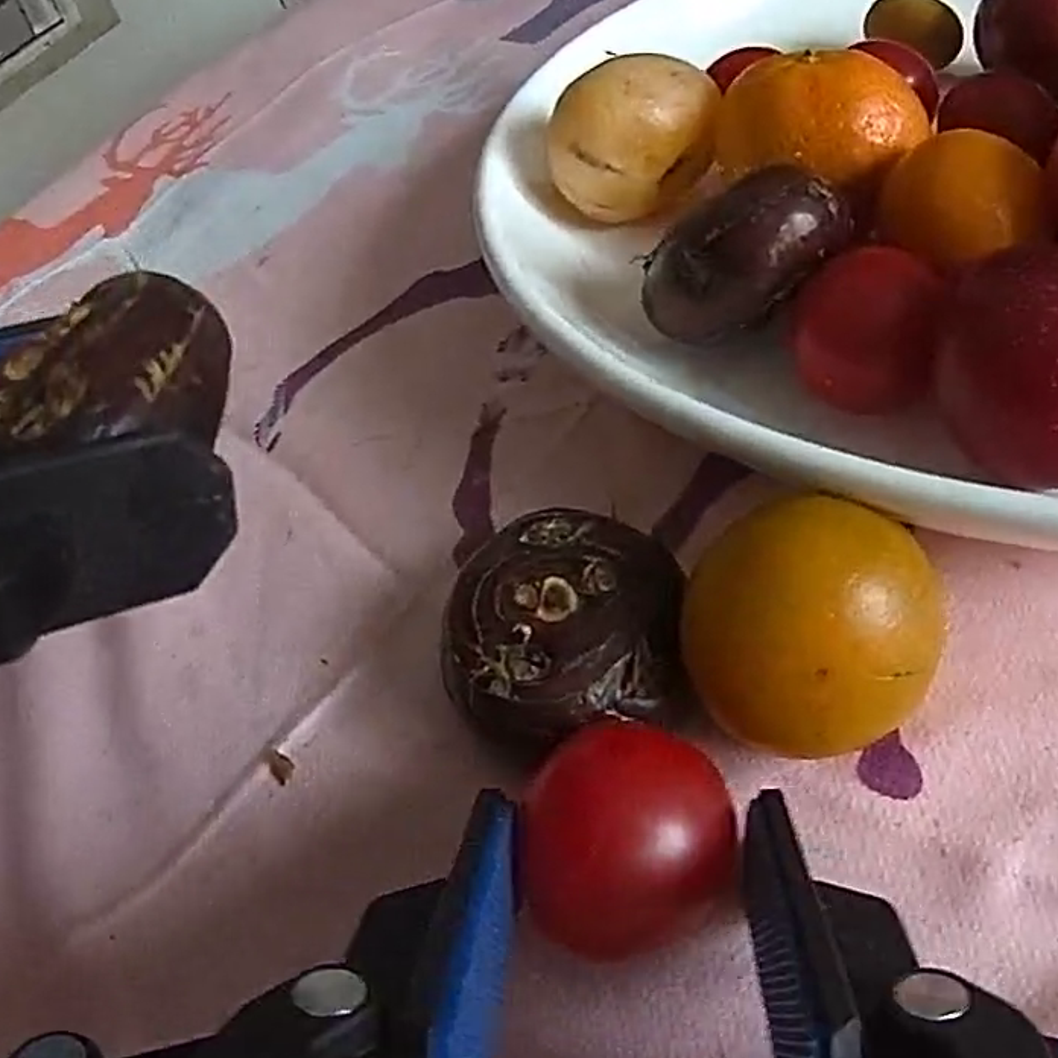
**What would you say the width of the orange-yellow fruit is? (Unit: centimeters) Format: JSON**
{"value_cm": 3.6}

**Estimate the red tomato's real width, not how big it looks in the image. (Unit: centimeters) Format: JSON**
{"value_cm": 2.8}

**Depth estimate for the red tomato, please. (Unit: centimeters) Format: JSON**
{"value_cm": 11.2}

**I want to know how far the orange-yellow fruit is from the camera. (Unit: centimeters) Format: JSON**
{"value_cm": 11.7}

